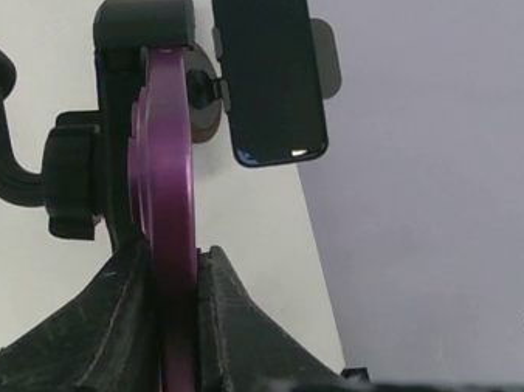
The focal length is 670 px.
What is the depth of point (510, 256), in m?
0.731
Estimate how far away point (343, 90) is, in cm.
76.7
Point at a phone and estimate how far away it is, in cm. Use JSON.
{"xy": [259, 5], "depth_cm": 52.8}
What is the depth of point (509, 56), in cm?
67.6
